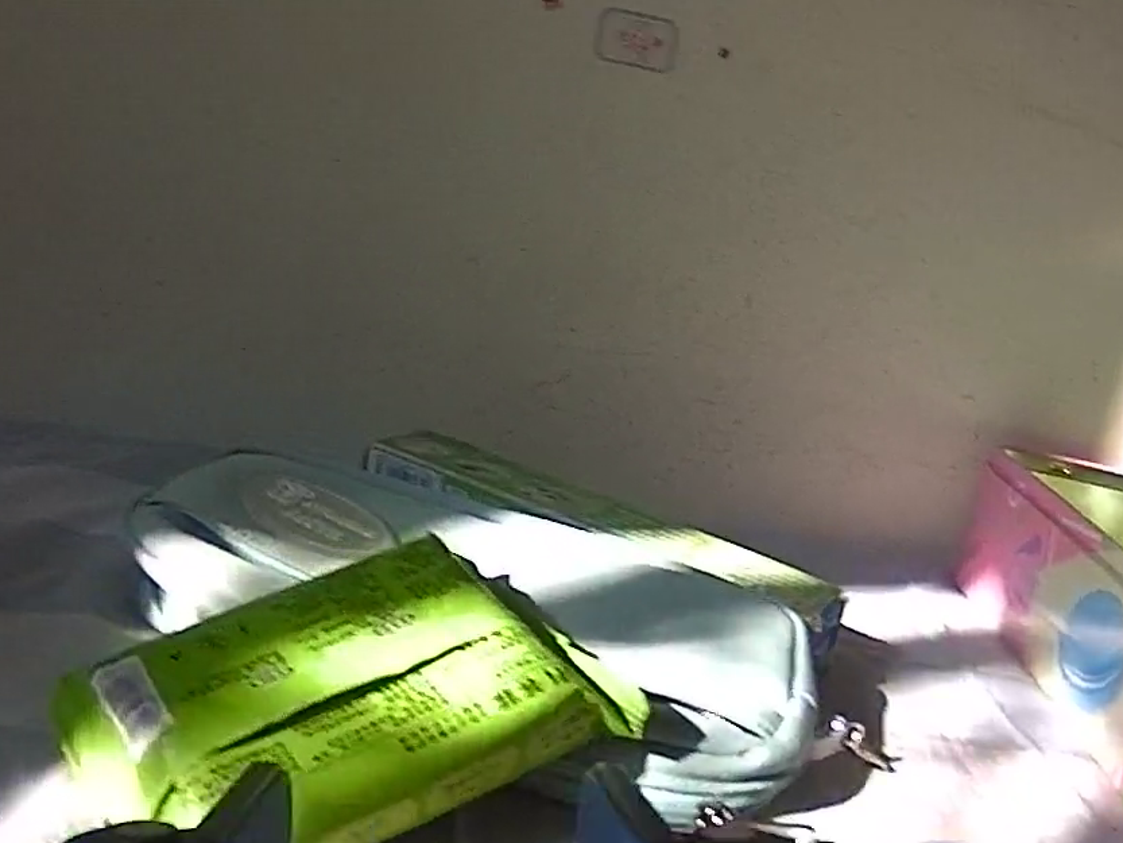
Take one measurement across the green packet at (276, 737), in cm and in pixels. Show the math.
Real size ~ 12.1 cm
Edge pixels: (97, 808), (553, 630)
Size in pixels = sqrt((553 - 97)**2 + (808 - 630)**2) = 490 px
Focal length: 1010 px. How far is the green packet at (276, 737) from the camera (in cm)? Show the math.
Depth = focal length * real size / size in pixels = 1010 * 12.1 / 490 = 24.9 cm
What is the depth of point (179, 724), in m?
0.23
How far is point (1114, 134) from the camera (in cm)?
37.5
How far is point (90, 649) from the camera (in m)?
0.30
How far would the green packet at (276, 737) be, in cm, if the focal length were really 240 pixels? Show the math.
Depth = focal length * real size / size in pixels = 240 * 12.1 / 490 = 5.9 cm
